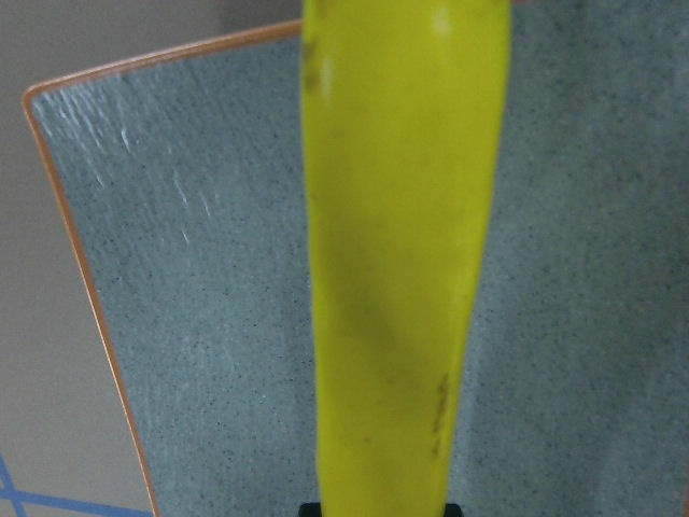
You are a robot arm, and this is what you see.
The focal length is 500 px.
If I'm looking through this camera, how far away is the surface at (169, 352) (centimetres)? About 20 centimetres.
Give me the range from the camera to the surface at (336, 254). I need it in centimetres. About 12 centimetres.
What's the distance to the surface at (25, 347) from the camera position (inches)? 12 inches, roughly.
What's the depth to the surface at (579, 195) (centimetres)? That's 14 centimetres.
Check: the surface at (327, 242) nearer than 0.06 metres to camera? No.
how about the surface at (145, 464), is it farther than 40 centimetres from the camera No.
